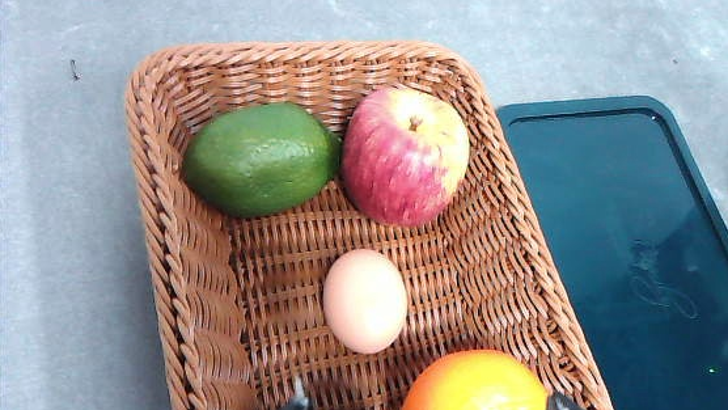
Q1. Imagine someone sliding the basket @ [197, 312] over to the egg @ [367, 300]. Right or left, in the image?
A1. right

Q2. At a 2 centimeters opening, is the egg @ [367, 300] narrow enough for the gripper fingers? Write 1 for yes and 0 for no.
A2. 0

